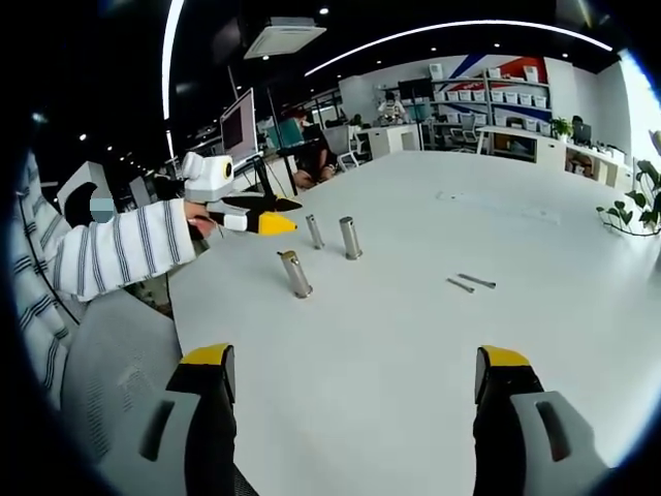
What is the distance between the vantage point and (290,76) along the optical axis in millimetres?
1512

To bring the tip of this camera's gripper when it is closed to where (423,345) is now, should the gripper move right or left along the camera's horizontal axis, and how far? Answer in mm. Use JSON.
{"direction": "right", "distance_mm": 74}

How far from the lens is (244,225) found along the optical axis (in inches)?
9.93

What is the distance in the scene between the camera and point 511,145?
3.23 metres

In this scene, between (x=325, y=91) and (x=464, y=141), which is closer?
(x=464, y=141)

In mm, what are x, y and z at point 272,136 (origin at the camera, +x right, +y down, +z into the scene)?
(-689, -1103, 1796)

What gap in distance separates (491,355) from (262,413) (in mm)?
199

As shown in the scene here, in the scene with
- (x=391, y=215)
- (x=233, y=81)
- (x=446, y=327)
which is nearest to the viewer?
(x=446, y=327)

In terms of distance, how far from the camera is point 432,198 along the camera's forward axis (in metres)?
0.47

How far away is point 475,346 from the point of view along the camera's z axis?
172 mm

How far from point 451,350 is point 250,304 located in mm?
272

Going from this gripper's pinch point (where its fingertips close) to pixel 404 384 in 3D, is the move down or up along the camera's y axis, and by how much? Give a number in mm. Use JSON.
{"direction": "down", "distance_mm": 55}

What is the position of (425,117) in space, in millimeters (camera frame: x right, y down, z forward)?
(1605, -2709, 3562)

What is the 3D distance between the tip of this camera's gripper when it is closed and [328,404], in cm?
8.4

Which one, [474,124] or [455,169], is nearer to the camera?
[455,169]

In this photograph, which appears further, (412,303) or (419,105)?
(419,105)

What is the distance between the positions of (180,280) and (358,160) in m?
3.69

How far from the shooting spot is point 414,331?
0.684 ft

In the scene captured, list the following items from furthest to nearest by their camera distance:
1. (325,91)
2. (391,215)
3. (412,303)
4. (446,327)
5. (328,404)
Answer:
(325,91)
(391,215)
(412,303)
(446,327)
(328,404)

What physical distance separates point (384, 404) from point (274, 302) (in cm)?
20.4

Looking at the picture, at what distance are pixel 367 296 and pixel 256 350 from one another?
0.15m

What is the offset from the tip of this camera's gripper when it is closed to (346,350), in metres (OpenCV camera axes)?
(-0.002, 0.038, 0.083)

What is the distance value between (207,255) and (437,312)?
0.53 metres

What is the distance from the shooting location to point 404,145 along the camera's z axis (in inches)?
138.12

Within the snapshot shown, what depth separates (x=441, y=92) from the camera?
3869 millimetres

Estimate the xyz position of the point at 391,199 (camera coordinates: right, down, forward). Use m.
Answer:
(0.113, -0.126, 0.504)

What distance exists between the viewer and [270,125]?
5.839ft
